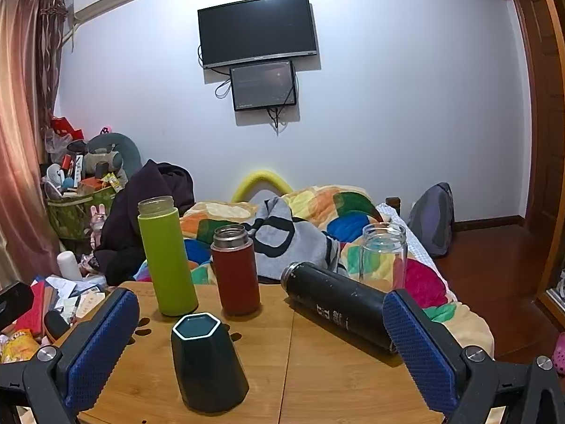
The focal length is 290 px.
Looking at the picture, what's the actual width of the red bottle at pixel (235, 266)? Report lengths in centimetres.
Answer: 5.9 cm
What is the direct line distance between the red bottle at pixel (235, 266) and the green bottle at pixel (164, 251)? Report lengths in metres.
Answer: 0.104 m
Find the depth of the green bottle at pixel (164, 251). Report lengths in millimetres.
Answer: 400 mm
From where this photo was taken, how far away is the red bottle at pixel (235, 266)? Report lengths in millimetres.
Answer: 394 mm
